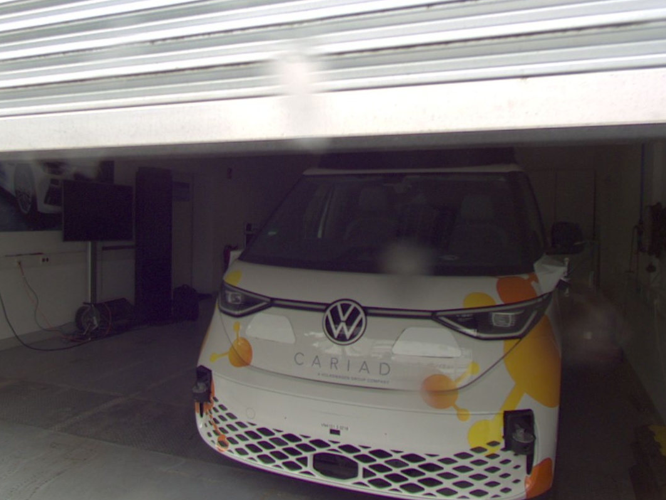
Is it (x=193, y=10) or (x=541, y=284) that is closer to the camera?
(x=193, y=10)

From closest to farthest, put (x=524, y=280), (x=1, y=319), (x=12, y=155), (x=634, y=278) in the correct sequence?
1. (x=12, y=155)
2. (x=524, y=280)
3. (x=634, y=278)
4. (x=1, y=319)

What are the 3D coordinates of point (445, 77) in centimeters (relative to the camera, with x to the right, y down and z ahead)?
(24, -36, 138)

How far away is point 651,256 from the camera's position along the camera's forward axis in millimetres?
5730

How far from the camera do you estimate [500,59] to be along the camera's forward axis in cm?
136

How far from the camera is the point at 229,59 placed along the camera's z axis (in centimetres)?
169

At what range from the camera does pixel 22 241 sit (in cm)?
659

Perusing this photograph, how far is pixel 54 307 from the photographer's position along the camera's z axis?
23.3ft

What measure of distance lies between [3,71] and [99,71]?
307mm

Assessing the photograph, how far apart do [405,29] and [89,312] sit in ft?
22.4

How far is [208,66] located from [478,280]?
76.7 inches

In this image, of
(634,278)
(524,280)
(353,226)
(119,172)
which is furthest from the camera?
(634,278)

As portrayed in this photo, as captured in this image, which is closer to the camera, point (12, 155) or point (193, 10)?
point (193, 10)

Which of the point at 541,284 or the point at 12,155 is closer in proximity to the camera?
the point at 12,155

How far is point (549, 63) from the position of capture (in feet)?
4.31

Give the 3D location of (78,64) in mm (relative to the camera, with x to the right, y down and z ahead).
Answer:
(-716, -507, 1664)

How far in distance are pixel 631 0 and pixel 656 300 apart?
4.36 m

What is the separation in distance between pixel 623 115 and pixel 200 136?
3.54 ft

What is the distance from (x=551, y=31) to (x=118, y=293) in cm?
775

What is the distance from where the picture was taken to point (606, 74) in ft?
4.61

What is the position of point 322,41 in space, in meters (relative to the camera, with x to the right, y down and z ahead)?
(-0.03, -0.46, 1.42)

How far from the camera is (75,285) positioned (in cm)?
745

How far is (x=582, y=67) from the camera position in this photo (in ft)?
4.68
